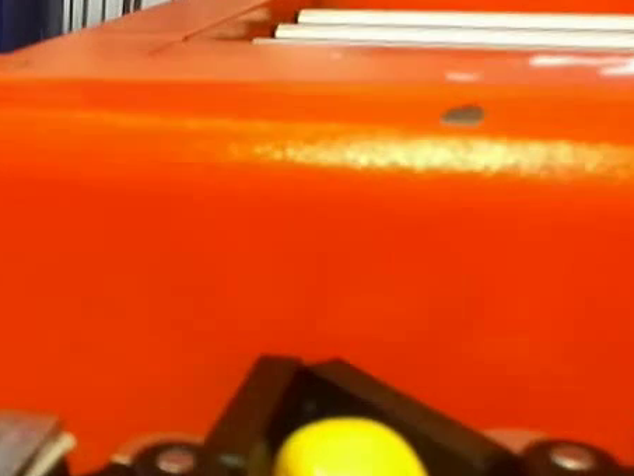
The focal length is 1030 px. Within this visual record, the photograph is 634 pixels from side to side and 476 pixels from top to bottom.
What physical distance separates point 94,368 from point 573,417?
7.9cm

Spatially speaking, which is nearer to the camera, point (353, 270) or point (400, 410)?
point (400, 410)

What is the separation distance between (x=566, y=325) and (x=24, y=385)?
9.3 centimetres

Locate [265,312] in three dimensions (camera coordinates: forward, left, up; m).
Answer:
(0.170, 0.009, -0.012)

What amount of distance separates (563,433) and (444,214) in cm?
3.9

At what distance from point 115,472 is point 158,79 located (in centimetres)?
7.7

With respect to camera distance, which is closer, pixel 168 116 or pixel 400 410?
pixel 400 410

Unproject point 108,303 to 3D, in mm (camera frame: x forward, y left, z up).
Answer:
(174, 36, -11)

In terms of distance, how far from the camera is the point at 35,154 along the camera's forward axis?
6.67 inches

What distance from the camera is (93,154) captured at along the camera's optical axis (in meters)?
0.17

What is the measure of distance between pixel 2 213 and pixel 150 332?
0.03 m

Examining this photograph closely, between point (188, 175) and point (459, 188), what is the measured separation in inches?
1.65

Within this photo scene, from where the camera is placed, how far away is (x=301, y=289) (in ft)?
0.55

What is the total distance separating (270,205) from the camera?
0.541 ft

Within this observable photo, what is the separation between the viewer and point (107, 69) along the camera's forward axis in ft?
0.60

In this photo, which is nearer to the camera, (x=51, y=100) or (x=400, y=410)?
(x=400, y=410)

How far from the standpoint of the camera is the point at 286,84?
171 mm

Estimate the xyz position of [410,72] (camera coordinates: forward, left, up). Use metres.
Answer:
(0.176, -0.014, 0.027)

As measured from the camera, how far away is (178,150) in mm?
166

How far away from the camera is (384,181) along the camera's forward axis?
161 millimetres

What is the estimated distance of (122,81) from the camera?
17.4 centimetres
